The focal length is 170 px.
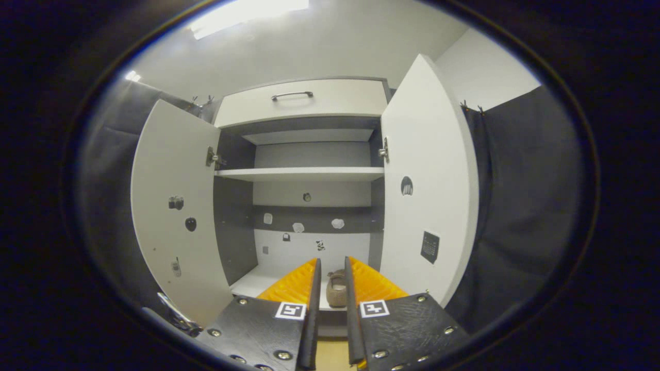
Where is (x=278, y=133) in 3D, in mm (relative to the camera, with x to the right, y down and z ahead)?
(-182, -221, 527)

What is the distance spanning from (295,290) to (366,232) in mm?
601

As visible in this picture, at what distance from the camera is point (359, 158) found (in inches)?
25.90

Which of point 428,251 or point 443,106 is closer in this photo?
point 443,106

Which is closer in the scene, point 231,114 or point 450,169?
point 450,169

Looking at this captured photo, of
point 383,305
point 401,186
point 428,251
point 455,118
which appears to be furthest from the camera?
point 401,186

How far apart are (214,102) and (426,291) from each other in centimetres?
127.1

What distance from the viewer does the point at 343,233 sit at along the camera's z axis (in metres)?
0.649

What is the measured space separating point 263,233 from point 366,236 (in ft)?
1.444

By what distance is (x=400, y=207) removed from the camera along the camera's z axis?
10.64 inches

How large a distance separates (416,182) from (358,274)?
0.166 meters

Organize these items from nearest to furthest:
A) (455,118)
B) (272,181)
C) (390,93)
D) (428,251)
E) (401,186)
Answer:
(455,118), (428,251), (401,186), (390,93), (272,181)

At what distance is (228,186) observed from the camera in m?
0.477

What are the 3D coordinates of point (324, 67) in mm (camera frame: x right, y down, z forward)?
(-63, -1496, 1328)

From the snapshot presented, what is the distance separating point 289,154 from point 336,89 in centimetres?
37.2

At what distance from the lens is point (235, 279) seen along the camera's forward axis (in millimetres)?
453

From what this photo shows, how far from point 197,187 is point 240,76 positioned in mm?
1854

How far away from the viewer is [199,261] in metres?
0.290

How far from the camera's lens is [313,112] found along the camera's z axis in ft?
1.218

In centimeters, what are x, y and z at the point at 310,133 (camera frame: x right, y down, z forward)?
(-6.7, -21.6, 53.2)

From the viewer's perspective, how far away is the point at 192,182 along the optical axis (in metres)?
0.301

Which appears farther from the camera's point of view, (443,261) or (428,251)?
(428,251)

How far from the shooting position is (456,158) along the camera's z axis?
0.122 meters
